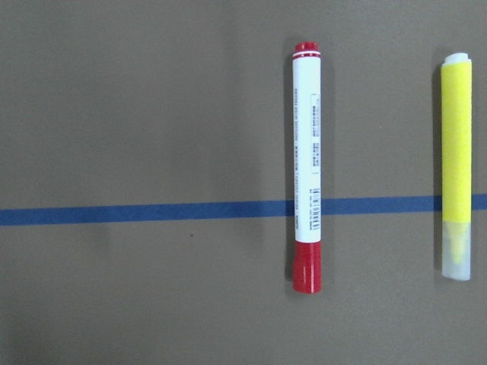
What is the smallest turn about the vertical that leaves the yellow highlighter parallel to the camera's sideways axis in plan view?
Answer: Approximately 86°
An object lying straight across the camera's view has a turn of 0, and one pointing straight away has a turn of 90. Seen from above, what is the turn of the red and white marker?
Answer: Approximately 89°
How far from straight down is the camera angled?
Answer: Approximately 6°
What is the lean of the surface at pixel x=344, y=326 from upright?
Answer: Approximately 90°
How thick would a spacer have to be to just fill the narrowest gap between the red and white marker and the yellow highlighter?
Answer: Approximately 7cm
